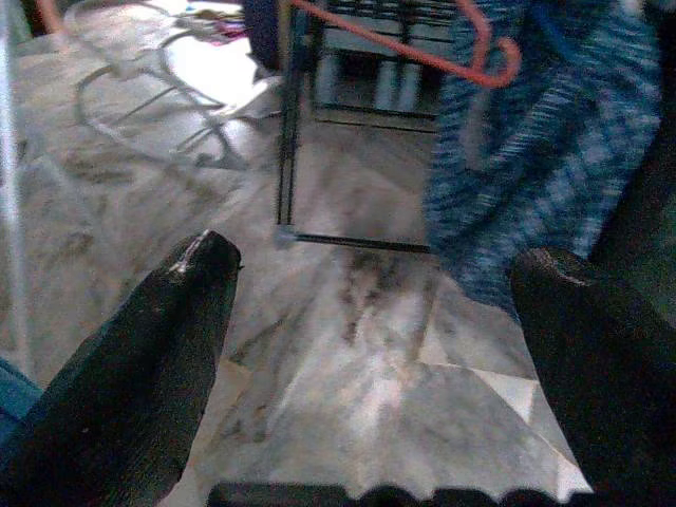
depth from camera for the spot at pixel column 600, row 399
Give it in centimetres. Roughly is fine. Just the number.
7
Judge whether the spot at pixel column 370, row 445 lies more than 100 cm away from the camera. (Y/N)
N
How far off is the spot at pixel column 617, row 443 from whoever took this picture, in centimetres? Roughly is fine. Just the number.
7
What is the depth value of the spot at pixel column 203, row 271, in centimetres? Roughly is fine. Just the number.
8
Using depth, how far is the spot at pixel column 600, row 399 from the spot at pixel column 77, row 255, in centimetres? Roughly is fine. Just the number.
117
